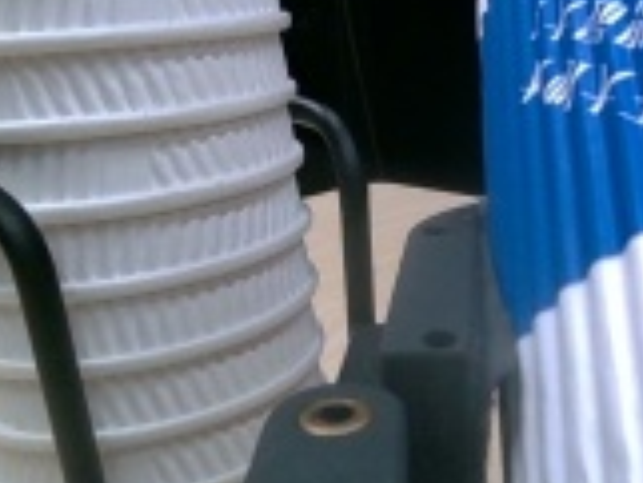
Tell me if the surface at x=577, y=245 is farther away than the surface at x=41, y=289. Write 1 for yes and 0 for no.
0

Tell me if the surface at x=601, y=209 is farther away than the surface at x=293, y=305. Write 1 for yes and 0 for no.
0

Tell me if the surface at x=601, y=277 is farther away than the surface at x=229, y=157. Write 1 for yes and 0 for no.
0

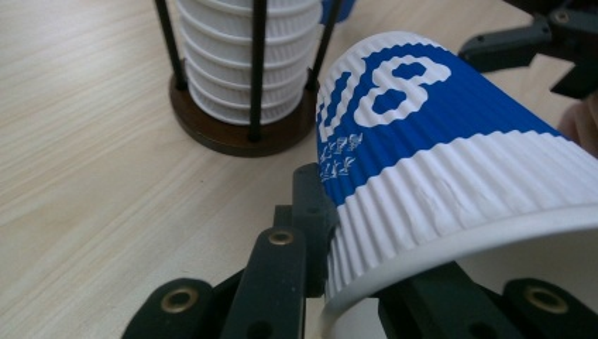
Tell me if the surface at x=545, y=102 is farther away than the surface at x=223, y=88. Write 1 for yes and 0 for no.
1

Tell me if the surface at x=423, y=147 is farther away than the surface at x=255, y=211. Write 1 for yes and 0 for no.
0

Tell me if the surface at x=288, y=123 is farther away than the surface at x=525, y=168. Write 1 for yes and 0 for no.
1

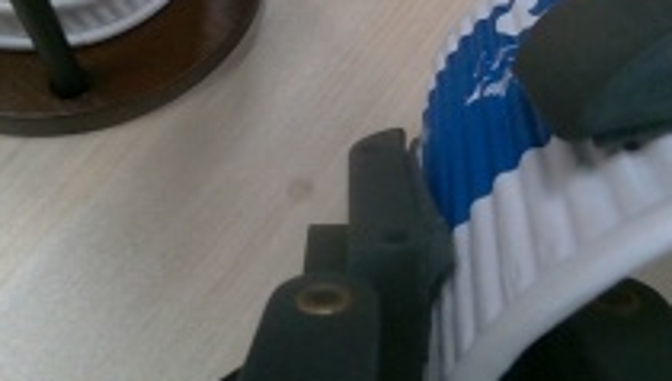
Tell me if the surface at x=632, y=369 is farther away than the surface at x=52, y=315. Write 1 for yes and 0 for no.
0

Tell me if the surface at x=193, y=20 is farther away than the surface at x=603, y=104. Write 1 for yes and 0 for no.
1

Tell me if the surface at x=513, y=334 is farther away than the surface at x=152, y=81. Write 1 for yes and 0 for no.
0

